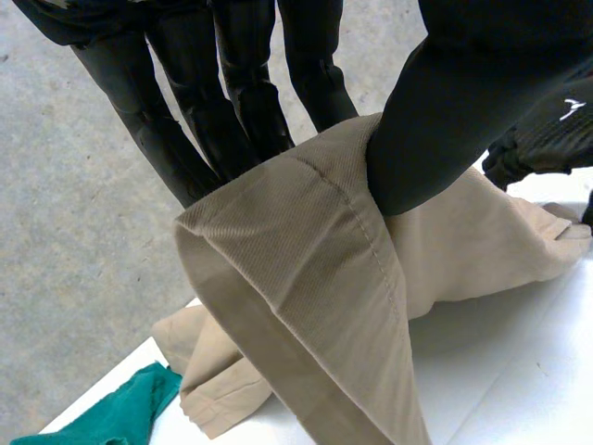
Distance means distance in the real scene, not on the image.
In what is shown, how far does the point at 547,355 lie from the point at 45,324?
0.70 meters

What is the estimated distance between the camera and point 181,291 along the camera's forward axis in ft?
2.29

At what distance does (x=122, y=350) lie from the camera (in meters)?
0.66

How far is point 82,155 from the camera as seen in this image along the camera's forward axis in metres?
0.59

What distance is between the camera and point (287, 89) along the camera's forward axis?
2.461 ft

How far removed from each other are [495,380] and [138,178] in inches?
23.39

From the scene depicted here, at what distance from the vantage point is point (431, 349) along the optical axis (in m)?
0.36

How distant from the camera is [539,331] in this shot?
1.057 feet

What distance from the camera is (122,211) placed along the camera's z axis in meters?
0.63

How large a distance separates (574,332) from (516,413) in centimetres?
9.3

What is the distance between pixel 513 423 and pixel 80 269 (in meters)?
0.64

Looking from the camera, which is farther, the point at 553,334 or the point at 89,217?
the point at 89,217

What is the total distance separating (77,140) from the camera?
0.58m

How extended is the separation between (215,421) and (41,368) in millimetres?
397

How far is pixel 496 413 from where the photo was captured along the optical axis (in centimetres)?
28.2

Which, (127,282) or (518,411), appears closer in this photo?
(518,411)

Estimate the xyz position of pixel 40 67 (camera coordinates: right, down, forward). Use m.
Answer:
(-0.390, -0.241, 0.548)

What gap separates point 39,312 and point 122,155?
0.963ft

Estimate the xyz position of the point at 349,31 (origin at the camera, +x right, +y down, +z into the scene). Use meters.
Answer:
(0.117, -0.431, 0.804)

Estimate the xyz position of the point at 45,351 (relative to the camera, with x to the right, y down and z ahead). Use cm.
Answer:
(-42.2, 21.2, 60.4)

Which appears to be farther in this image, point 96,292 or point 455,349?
point 96,292
